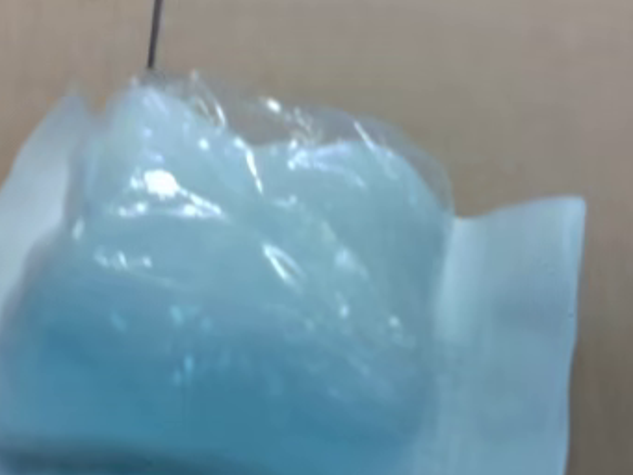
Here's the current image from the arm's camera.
I need the actual distance from the spot at pixel x=273, y=301 to the spot at pixel x=299, y=364, not the on-screen one. Report lengths in centimetres. Tell me briefly.
~0.8 cm
Compare the depth of the spot at pixel x=273, y=301 and the spot at pixel x=333, y=62. Which is farther? Tell me briefly.
I think the spot at pixel x=333, y=62.
Does the camera see the spot at pixel x=17, y=88 at a greater distance than the spot at pixel x=299, y=364?
yes
Distance from the spot at pixel x=184, y=26 to the spot at pixel x=333, y=62? Report lengths in centimetres. Tell me briefly.
My estimate is 2.7 cm.
What's the distance from my viewpoint to the spot at pixel x=444, y=429? Report lengths in centimetres. Tell me briefly.
The depth is 14.8 cm.
Estimate the distance between the camera and the spot at pixel x=364, y=56. Report lengths in centimetres. Tell me briefly.
Approximately 20.6 cm.
